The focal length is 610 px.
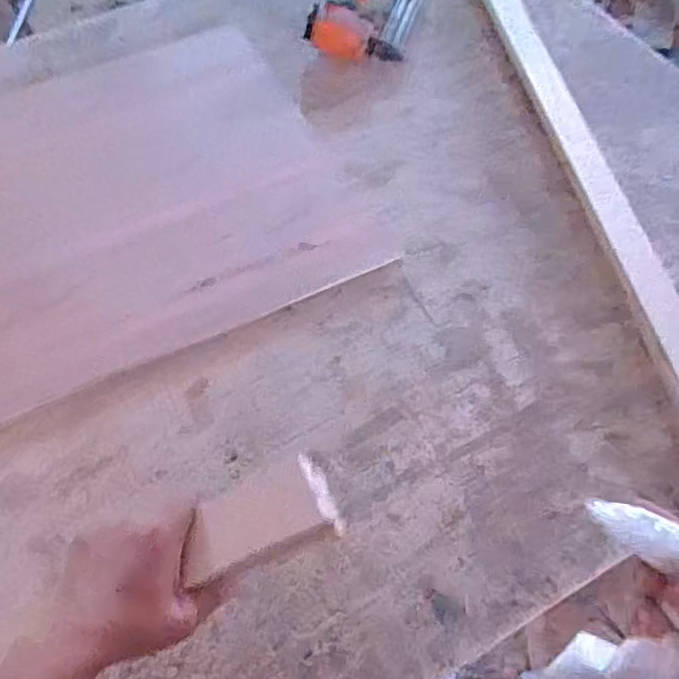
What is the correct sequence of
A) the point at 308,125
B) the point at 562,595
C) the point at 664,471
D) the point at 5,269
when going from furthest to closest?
the point at 308,125, the point at 5,269, the point at 664,471, the point at 562,595

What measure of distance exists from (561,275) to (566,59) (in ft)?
1.493

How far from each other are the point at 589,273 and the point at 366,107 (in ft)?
1.446

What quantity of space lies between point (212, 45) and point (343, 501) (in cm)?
81.9

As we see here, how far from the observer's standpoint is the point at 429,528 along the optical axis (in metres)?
0.662

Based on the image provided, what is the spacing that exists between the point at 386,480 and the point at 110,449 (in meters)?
0.324

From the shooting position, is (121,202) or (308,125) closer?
(121,202)

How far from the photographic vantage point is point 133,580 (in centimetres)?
41.2

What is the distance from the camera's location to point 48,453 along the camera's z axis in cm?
67.7

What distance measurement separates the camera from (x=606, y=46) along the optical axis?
1.108 meters

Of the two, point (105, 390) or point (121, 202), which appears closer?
point (105, 390)

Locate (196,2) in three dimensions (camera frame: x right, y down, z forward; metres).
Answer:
(-0.261, -0.607, 1.118)

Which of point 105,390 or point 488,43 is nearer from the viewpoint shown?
point 105,390

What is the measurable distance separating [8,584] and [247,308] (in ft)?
1.378

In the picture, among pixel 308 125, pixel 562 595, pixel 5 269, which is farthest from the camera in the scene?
pixel 308 125

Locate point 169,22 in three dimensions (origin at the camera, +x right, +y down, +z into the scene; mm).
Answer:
(-298, -552, 1074)

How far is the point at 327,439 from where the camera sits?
712 millimetres

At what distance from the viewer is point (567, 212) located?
922 millimetres

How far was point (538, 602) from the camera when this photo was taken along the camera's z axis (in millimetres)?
624

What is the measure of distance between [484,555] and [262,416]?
0.964 feet

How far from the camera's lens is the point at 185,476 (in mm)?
683

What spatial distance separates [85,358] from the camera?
734 millimetres

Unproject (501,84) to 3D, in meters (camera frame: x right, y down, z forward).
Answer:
(0.263, -0.417, 1.036)
